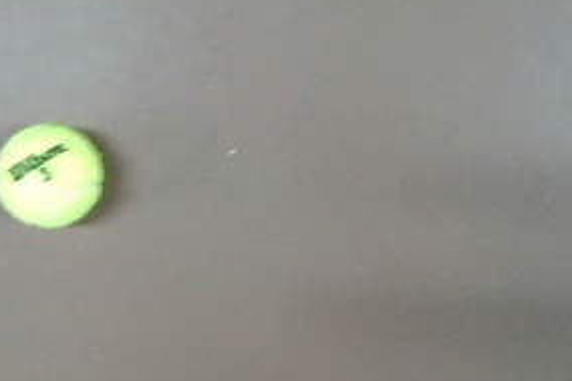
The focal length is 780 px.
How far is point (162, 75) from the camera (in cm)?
54.0
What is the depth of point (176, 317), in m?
0.564
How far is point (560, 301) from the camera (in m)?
0.549
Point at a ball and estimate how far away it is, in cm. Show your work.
Location: (49, 172)
Edge pixels: (48, 123), (48, 228)
Size in the image = 228 - 123 = 105 px
True size ≈ 6.8 cm
Depth = focal length · true size / size in the image = 780 · 6.8 / 105 = 50.5 cm
